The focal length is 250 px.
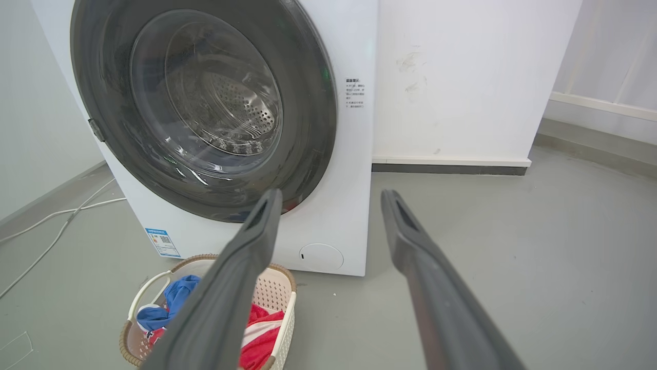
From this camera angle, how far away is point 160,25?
1.369ft

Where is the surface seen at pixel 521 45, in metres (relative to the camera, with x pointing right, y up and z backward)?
(0.648, 0.460, -0.811)

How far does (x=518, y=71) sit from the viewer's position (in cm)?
85.4

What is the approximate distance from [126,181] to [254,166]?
34.1 cm

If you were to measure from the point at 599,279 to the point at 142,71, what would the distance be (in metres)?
1.179

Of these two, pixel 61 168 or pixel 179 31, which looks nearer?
pixel 179 31

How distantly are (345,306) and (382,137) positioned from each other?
687 millimetres

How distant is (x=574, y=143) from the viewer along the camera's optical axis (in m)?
1.125

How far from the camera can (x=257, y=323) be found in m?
0.540

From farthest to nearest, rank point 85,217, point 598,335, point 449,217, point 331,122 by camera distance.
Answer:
point 85,217, point 449,217, point 598,335, point 331,122

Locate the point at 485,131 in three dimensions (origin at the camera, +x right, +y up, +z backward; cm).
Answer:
(62.9, 20.8, -98.4)

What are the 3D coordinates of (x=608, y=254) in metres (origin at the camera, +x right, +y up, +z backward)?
(0.819, -0.201, -0.689)

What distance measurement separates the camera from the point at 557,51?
0.798m

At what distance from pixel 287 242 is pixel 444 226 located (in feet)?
1.740

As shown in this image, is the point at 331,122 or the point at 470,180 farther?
the point at 470,180

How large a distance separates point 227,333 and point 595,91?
173.4 cm

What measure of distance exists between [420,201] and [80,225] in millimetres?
1315

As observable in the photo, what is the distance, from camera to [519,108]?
0.917 meters

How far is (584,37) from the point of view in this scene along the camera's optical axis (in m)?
1.063

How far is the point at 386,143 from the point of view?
3.539 ft

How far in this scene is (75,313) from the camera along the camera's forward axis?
642 mm

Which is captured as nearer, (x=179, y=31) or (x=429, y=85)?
(x=179, y=31)

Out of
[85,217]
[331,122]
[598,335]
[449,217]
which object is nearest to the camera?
[331,122]
